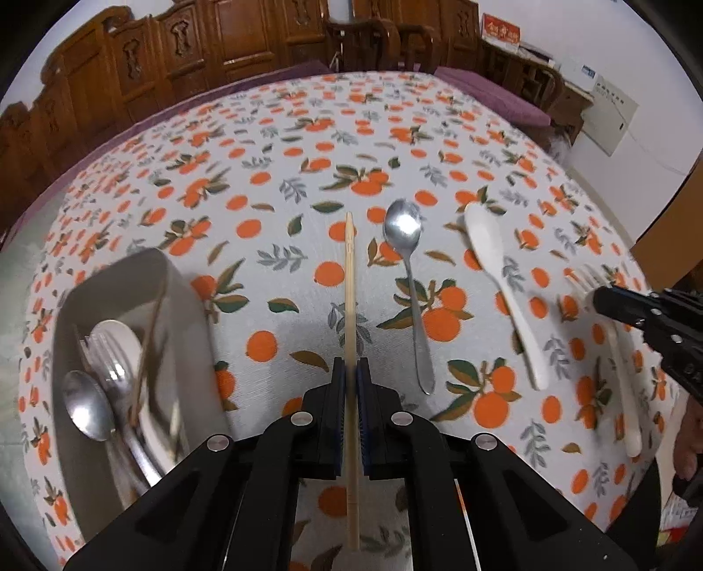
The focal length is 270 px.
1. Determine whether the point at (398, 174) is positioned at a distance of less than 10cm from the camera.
no
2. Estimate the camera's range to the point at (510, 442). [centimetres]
13.5
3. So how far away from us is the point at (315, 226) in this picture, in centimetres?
20.9
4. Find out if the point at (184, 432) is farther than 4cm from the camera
yes
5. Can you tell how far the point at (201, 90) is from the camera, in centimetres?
70.1
